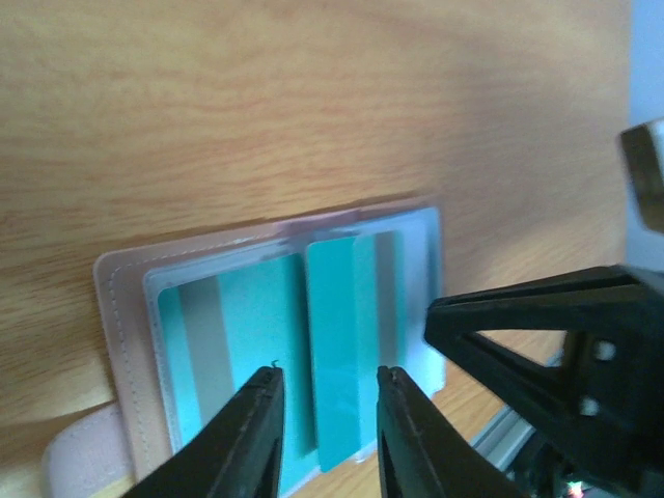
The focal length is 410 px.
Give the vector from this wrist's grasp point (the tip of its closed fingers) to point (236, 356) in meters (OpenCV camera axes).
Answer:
(-0.030, 0.001, 0.033)

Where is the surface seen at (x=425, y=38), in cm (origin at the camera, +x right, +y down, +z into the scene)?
(4.9, -10.3, 20.2)

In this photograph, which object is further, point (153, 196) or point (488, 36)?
point (488, 36)

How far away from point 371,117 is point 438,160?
0.055 metres

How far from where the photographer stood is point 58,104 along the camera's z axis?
0.099 metres

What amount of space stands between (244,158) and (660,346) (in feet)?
0.477

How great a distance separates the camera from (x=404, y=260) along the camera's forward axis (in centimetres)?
18.3

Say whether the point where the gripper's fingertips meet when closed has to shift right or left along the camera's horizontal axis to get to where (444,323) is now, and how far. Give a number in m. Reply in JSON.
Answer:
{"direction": "right", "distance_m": 0.047}

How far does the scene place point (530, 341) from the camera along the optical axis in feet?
1.048

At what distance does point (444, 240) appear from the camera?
22.2 cm

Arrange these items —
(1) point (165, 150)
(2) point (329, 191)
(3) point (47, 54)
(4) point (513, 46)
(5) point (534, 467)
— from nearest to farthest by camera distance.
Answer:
1. (3) point (47, 54)
2. (1) point (165, 150)
3. (2) point (329, 191)
4. (4) point (513, 46)
5. (5) point (534, 467)

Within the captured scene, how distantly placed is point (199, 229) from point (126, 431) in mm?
61

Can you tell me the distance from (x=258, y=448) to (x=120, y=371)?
5.6 centimetres

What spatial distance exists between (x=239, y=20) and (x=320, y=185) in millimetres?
62

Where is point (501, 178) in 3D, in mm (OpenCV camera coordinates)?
(114, -44, 266)

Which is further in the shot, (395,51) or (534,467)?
(534,467)

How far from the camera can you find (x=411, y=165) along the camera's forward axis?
19.8 centimetres

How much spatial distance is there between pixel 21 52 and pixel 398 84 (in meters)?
0.144

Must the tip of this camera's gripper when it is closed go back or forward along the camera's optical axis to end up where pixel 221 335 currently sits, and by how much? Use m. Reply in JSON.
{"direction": "forward", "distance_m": 0.029}

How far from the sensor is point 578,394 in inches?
5.68

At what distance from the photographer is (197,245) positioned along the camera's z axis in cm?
12.5

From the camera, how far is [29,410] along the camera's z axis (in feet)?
0.323

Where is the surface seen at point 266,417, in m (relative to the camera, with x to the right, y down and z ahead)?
(-0.012, 0.034, 0.079)

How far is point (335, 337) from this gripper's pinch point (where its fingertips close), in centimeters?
5.6

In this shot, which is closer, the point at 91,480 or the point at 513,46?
the point at 91,480

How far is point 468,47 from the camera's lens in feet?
0.752

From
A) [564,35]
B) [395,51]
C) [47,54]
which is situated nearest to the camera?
[47,54]
